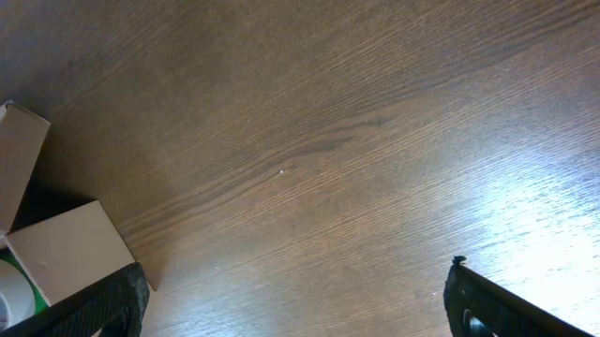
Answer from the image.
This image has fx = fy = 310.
Q1. what is distance of the white tape roll at (17, 300) to the camera
a. 15 cm
b. 33 cm
c. 70 cm
d. 7 cm
A1. b

Q2. Identify whether the white tape roll at (17, 300) is left or right of the gripper in the image.
a. left
b. right
A2. a

Q3. Should the gripper go up or down in the onboard camera view so it's aimed squarely at the white tape roll at (17, 300)?
a. up
b. down
A3. b

